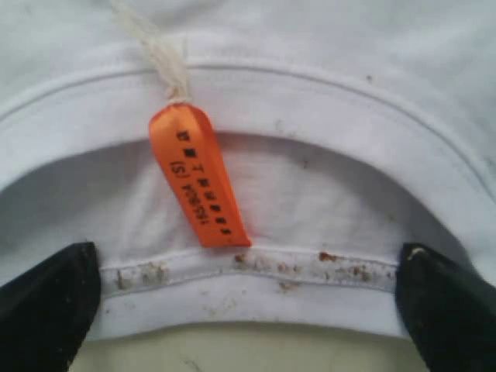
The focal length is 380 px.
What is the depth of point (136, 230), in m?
0.117
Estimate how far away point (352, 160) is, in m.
0.109
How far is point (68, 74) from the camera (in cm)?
10.1
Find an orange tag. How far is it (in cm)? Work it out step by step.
Position in the image: (184, 146)
Edge pixels: (172, 189), (225, 170)
Size in pixels = √((225 − 172)² + (189 − 170)²) = 56 px
Physical size ≈ 1.5 cm
Depth = focal length × physical size / size in pixels = 380 × 1.5 / 56 = 10.2 cm
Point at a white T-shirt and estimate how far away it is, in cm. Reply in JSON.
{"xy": [350, 108], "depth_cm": 10.4}
